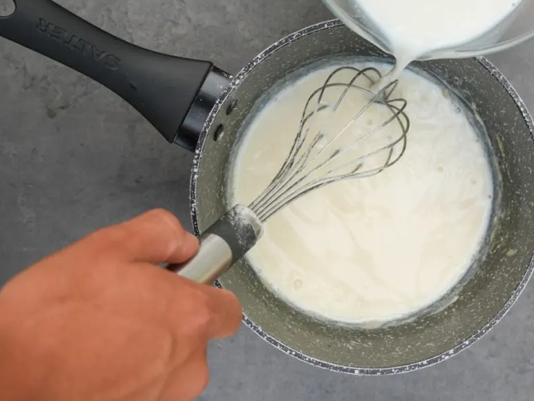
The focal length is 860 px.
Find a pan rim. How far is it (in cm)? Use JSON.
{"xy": [430, 359], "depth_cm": 39.4}
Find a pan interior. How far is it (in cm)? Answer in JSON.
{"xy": [476, 283], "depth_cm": 44.7}
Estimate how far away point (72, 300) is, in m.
0.30
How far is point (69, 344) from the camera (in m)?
0.30
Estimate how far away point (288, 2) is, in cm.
45.8
